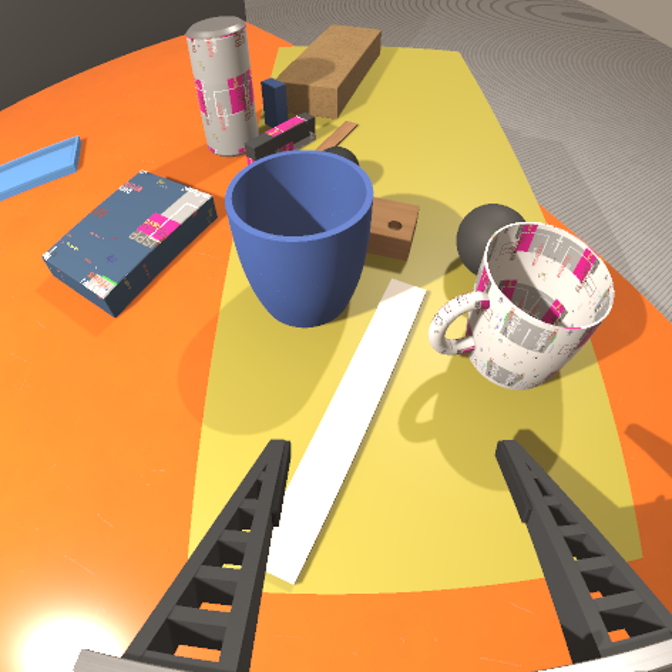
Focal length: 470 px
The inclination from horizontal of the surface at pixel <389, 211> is 0 degrees.
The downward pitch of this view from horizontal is 56 degrees.
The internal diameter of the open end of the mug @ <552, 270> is 7.8 cm.
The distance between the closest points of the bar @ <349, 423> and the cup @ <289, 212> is 1.9 cm.
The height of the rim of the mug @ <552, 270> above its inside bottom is 7.6 cm.
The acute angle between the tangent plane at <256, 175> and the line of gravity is 1 degree.
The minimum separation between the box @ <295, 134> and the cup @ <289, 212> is 11.4 cm.
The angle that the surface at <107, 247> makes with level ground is 0 degrees.
